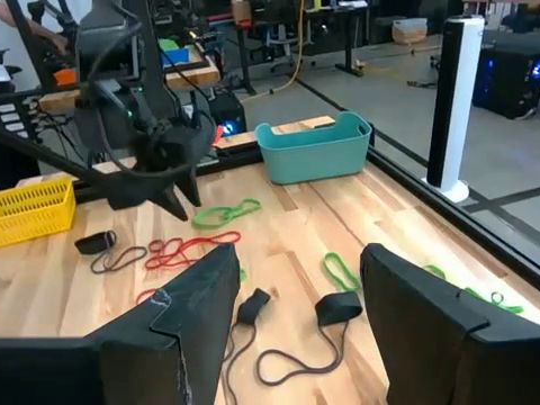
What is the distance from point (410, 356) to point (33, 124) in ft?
5.188

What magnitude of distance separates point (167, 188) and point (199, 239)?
10.2cm

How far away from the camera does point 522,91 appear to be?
2.600 meters

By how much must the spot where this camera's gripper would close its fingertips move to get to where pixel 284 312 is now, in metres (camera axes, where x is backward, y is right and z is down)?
(-0.310, 0.006, 0.108)

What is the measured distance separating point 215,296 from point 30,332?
468mm

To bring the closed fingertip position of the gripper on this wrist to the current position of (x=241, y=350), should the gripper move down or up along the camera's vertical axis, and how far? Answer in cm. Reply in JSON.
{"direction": "down", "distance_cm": 13.7}

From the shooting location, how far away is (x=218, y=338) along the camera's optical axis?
0.083 m

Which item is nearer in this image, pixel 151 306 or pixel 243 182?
pixel 151 306

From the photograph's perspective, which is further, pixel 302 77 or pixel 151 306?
pixel 302 77

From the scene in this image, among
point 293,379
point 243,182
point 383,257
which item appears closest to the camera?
point 383,257

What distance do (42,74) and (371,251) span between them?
5.079ft

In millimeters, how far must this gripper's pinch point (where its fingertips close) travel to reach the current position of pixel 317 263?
377

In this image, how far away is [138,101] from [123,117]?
2.10 inches

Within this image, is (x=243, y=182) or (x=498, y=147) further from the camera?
(x=498, y=147)

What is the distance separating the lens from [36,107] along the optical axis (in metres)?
1.298

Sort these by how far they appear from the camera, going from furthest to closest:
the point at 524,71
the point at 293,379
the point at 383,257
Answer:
the point at 524,71, the point at 293,379, the point at 383,257

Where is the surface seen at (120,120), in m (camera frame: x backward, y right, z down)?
(-0.392, -0.160, -0.088)

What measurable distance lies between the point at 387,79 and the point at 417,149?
5.064 feet

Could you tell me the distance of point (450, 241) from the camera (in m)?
0.483

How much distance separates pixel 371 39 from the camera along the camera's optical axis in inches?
154.98

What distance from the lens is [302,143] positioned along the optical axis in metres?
0.711

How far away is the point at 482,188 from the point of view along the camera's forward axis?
6.401 ft

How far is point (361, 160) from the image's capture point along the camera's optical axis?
0.652 meters

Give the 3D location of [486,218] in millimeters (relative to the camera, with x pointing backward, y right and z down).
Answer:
(-1745, 1041, 78)

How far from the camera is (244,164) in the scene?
740 mm

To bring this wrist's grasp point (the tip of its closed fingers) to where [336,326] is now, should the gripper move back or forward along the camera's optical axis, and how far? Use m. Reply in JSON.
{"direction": "forward", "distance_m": 0.286}

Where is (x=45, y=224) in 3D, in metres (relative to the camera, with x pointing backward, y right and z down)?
(-0.598, -0.370, 0.036)
